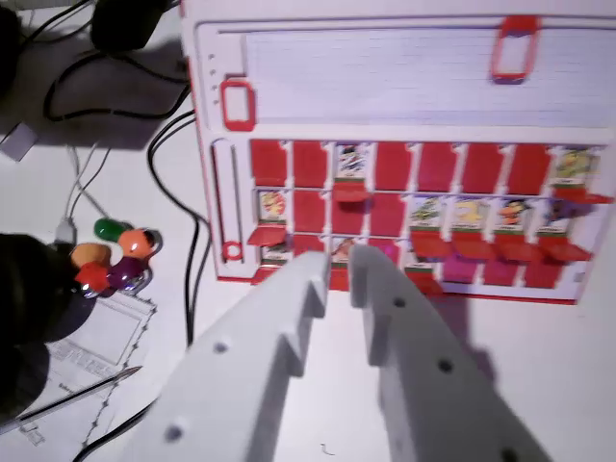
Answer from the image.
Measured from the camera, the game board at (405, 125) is 23.7 cm away.
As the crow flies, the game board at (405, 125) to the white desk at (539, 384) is 22.7 cm.
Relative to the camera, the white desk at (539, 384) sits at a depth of 26.0 cm.
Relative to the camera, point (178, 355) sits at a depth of 29.4 cm.
